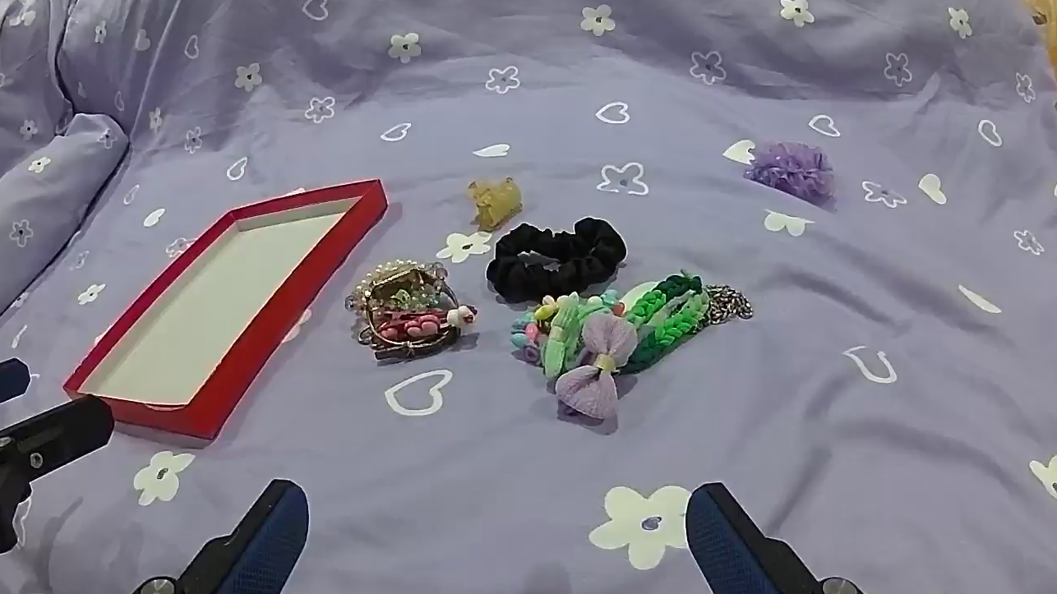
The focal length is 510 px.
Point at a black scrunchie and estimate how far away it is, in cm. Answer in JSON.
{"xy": [589, 254], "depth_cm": 32.1}
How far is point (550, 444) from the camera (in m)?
0.22
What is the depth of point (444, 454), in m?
0.23
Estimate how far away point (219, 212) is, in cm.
54.4
